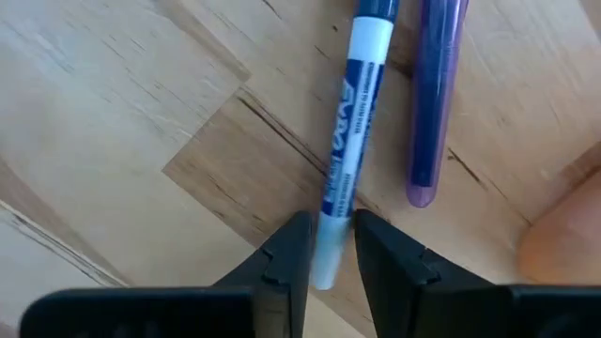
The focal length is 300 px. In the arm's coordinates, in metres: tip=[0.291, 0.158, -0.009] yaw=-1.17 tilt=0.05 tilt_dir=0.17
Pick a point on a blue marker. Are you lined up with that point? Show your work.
Blue marker: pixel (349, 150)
Going straight down, the gripper lands at: (336, 220)
Error right in the image: about 0.002 m
Error up in the image: about 0.028 m
Image right, in the arm's axes = (cos(yaw), sin(yaw)) = (cos(-1.17), sin(-1.17)) = (0.390, -0.921)
Image up, in the arm's axes = (-sin(yaw), cos(yaw)) = (0.921, 0.390)
Move = error right * image right + error up * image up = 0.002 * (0.390, -0.921) + 0.028 * (0.921, 0.390) = (0.027, 0.009) m
Target = tip + move = (0.291, 0.158) + (0.027, 0.009) = (0.318, 0.167) m
Distance to move = sqrt(0.027^2 + 0.009^2) = 0.028 m
Lined up (within 0.02 m)? 0.028 >= 0.02, so no
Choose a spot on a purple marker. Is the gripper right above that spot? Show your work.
Purple marker: pixel (430, 102)
Going straight down, the gripper lands at: (336, 220)
Error right in the image: about 0.026 m
Error up in the image: about 0.042 m
Image right, in the arm's axes = (cos(yaw), sin(yaw)) = (cos(-1.17), sin(-1.17)) = (0.390, -0.921)
Image up, in the arm's axes = (-sin(yaw), cos(yaw)) = (0.921, 0.390)
Move = error right * image right + error up * image up = 0.026 * (0.390, -0.921) + 0.042 * (0.921, 0.390) = (0.049, -0.008) m
Target = tip + move = (0.291, 0.158) + (0.049, -0.008) = (0.340, 0.150) m
Distance to move = sqrt(0.049^2 + (-0.008)^2) = 0.050 m
Lined up (within 0.02 m)? 0.050 >= 0.02, so no
